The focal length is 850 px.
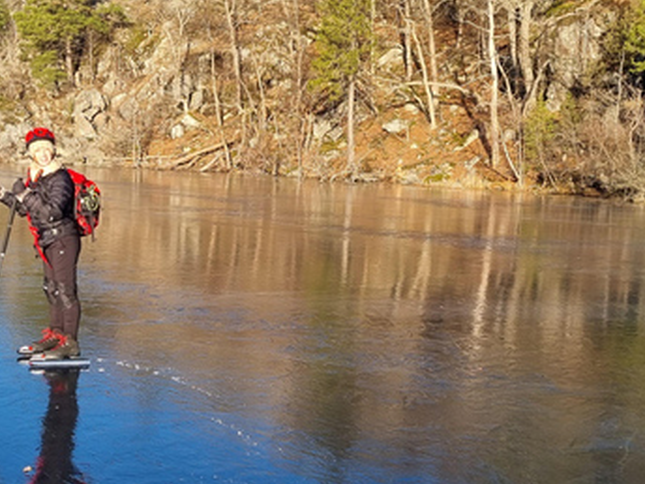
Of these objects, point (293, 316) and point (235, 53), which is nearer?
point (293, 316)

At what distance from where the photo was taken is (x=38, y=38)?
7013cm

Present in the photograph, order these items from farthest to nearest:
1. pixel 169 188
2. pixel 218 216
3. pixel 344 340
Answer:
pixel 169 188
pixel 218 216
pixel 344 340

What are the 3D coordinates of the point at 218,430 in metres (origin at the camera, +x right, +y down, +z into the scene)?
(-0.78, 1.38, 6.28)

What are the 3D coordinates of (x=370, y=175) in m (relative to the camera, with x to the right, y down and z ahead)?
(2.67, -3.88, 49.01)

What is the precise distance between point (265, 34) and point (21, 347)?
197ft

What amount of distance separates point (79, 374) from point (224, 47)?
62.1 meters

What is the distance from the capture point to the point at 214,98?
62.2 meters

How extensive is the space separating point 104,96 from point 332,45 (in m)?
26.4

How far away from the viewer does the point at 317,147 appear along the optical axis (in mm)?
54581

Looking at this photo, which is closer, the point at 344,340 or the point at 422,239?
the point at 344,340

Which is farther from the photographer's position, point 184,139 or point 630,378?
point 184,139

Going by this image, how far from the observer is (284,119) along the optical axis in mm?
59100

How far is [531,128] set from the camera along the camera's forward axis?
143ft

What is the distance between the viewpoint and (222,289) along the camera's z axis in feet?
40.2

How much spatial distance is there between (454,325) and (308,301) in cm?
212

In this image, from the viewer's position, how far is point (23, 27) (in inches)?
2767

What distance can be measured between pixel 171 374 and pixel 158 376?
0.13m

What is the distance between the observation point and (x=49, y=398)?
684cm

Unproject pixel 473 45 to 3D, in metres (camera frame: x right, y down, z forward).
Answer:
(10.19, -13.41, 58.05)

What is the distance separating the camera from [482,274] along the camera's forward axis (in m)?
14.8

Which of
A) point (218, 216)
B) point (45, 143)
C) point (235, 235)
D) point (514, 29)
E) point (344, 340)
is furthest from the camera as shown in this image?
point (514, 29)

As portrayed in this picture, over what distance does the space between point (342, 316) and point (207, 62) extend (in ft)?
192
